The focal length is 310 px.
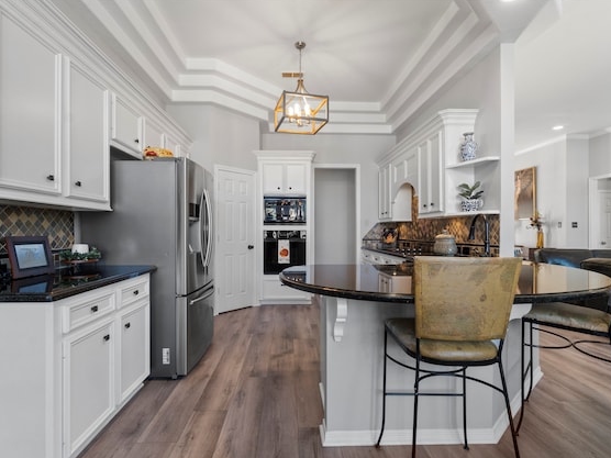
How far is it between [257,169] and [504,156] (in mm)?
3251

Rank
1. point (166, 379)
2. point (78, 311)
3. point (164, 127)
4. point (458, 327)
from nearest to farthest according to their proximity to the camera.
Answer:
point (458, 327), point (78, 311), point (166, 379), point (164, 127)

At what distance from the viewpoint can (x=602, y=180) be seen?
638cm

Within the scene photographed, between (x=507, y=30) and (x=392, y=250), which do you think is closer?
(x=507, y=30)

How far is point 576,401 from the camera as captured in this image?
2.19m

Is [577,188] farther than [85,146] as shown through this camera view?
Yes

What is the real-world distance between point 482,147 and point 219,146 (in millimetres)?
3302

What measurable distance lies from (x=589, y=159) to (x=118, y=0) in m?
8.22

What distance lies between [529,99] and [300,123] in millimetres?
3724

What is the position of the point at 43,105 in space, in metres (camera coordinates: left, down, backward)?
(1.45, -0.68, -1.69)

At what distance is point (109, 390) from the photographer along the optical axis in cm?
183

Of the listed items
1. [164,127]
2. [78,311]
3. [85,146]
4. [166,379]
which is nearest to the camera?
[78,311]

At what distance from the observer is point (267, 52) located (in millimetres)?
3693

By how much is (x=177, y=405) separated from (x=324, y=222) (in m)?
4.68

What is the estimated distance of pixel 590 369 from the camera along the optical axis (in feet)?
8.75

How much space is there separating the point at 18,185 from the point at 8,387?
948mm

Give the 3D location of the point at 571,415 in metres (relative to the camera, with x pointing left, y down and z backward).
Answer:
(-1.69, 1.19, -2.03)

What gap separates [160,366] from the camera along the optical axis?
95.1 inches

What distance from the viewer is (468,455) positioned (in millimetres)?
1673

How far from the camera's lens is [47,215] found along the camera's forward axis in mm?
2175

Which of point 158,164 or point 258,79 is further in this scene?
point 258,79

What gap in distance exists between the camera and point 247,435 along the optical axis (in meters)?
1.81

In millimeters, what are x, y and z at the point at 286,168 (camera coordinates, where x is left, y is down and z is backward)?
(303, -943, -4858)
